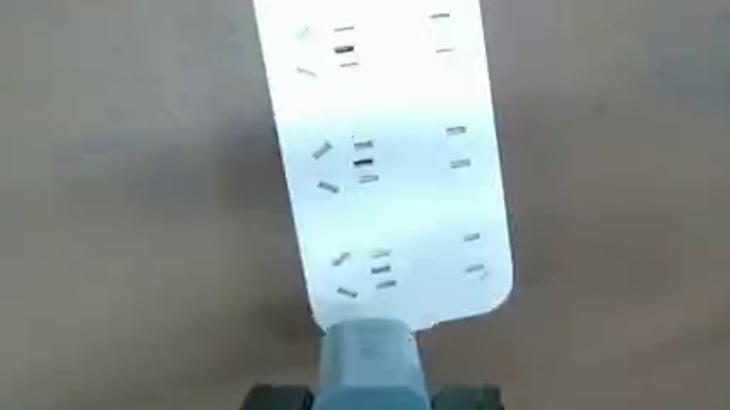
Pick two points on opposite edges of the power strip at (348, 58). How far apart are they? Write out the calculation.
Physical span: about 8.0 cm
Opposite edges: (265, 70), (482, 41)
Span in the image = sqrt((482 - 265)^2 + (70 - 41)^2) = 219 px
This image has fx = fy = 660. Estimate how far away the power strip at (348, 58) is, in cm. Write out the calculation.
Distance from the camera = focal length * physical span / span in the image = 660 * 8.0 / 219 = 24.1 cm
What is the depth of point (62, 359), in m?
0.264
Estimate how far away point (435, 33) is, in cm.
24.3
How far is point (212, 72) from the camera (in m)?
0.252
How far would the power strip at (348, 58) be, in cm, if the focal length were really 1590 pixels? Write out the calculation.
Distance from the camera = focal length * physical span / span in the image = 1590 * 8.0 / 219 = 58.1 cm
